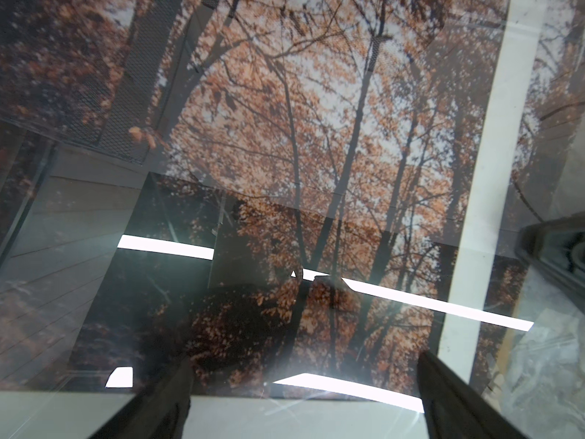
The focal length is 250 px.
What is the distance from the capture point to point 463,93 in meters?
0.13

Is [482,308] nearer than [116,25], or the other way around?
[116,25]

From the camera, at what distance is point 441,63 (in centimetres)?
12.3

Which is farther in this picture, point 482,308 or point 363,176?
point 482,308

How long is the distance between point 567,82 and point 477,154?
0.263 ft

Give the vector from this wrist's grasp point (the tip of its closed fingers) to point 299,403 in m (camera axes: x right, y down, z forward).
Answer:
(-0.001, 0.026, 0.018)

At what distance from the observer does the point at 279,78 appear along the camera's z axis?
0.10 metres

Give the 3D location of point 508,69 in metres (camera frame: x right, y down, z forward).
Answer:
(0.121, -0.078, 0.133)

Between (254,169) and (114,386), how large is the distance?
9.4 centimetres

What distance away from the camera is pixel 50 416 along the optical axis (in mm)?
92

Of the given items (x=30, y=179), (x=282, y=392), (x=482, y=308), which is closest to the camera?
(x=30, y=179)

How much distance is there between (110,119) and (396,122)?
0.390 feet

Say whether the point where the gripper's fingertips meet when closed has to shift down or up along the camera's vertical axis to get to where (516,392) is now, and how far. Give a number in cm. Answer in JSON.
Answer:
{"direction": "down", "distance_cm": 5.2}

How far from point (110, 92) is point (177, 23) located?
1.35 inches

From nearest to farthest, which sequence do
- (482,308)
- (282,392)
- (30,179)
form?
(30,179)
(282,392)
(482,308)

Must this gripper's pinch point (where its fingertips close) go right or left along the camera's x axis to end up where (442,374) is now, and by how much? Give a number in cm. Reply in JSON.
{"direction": "right", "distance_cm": 4.4}

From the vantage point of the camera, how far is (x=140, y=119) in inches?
3.69

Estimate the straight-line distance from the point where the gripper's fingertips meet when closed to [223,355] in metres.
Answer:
0.03

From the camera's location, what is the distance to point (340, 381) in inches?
4.55

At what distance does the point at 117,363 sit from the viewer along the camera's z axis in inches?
3.72

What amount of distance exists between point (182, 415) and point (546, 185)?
0.718 ft

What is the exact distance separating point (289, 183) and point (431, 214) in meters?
0.08

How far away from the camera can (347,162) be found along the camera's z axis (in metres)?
0.11

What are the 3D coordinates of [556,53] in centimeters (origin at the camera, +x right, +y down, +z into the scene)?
(15.6, -9.1, 13.9)

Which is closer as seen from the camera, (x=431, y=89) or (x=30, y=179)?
(x=30, y=179)

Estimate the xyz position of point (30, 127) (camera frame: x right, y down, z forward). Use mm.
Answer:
(-86, -28, 87)

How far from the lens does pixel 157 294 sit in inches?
3.80
